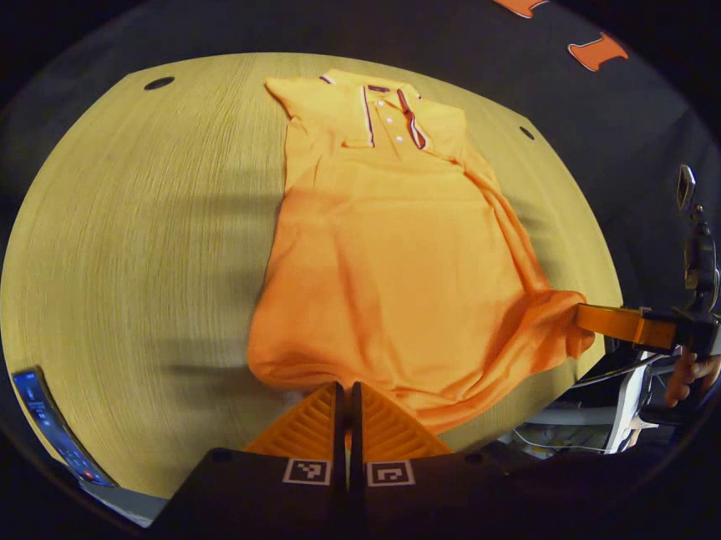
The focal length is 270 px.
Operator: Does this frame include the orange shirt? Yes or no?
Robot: yes
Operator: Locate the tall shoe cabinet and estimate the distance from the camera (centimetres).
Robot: I can't find the tall shoe cabinet in this picture.
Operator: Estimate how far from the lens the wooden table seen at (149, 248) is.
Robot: 17.8 centimetres
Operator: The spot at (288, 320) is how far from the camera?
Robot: 19.5 centimetres
